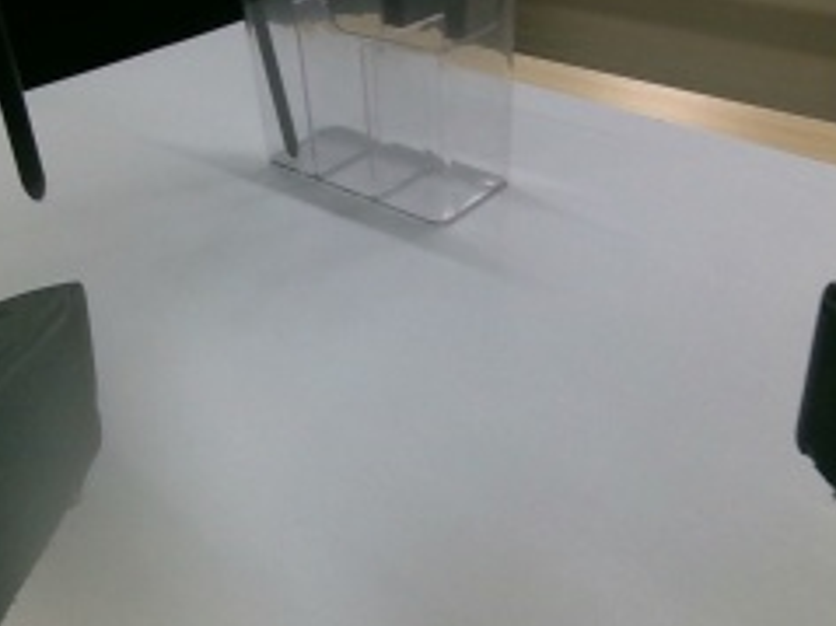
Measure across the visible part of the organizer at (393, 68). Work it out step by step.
Physical size ~ 12.6 cm
Edge pixels: (261, 81), (509, 96)
Size in pixels = sqrt((509 - 261)**2 + (96 - 81)**2) = 248 px
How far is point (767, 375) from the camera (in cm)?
25.9
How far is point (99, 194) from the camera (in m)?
0.41
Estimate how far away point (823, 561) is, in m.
0.20
